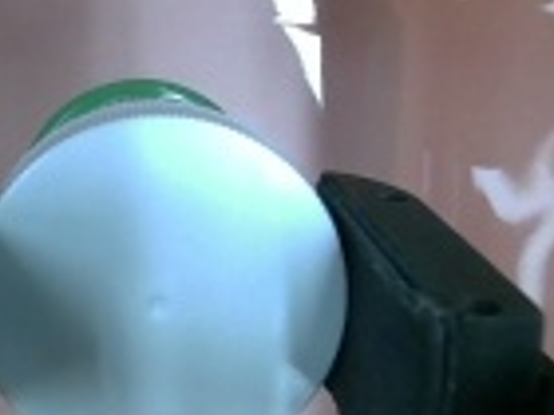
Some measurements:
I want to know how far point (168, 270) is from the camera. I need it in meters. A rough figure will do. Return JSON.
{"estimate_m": 0.09}
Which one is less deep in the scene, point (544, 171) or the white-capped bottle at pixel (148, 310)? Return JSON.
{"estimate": "white-capped bottle at pixel (148, 310)"}
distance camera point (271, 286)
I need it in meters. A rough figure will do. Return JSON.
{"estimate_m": 0.09}
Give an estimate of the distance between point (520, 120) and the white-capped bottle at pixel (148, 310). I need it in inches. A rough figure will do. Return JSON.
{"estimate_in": 5}
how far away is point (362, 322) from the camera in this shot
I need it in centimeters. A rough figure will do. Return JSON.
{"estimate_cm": 9}
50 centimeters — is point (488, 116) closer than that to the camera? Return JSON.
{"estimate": true}
